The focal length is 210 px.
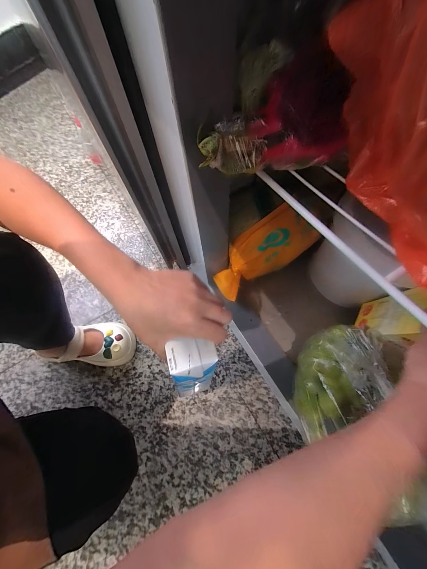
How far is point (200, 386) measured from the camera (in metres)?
0.55

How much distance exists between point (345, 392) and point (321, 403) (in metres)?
0.04

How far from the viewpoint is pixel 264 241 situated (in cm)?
36.7

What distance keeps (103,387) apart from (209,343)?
47.4cm

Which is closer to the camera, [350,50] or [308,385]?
[350,50]

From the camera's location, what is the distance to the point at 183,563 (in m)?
0.13

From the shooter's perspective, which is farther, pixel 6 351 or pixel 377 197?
pixel 6 351

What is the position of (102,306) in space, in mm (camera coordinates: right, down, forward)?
(-346, 69, 649)

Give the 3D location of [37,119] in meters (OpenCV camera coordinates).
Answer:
(-0.909, -0.853, 1.079)

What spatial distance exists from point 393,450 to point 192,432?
1.555 feet

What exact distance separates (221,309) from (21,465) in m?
0.29

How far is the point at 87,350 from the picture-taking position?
545 millimetres

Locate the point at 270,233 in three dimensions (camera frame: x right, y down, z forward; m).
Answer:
(0.098, -0.089, 0.361)

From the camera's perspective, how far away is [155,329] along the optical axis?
22.2 centimetres

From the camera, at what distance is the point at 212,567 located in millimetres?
127

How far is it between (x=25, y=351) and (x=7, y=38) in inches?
72.96

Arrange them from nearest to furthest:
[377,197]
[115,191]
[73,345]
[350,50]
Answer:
1. [350,50]
2. [377,197]
3. [73,345]
4. [115,191]

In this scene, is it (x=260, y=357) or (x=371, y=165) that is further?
(x=260, y=357)

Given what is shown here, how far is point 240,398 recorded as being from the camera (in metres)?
0.54

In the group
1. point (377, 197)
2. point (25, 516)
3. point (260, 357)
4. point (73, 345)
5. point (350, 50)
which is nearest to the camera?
point (350, 50)

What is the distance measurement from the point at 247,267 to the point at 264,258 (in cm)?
3.7

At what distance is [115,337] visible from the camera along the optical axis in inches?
22.04

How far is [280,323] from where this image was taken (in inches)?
17.36
